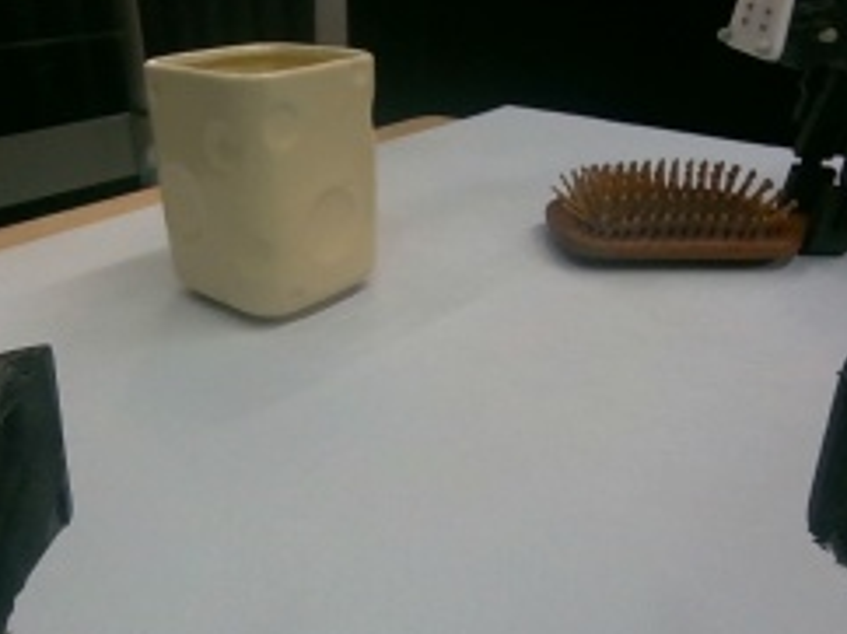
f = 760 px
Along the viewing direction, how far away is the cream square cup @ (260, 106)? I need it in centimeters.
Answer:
29.8
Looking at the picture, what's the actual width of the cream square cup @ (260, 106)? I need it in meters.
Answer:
0.095
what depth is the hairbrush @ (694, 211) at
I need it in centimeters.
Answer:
39.9
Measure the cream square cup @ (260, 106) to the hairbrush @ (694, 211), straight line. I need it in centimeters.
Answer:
23.8
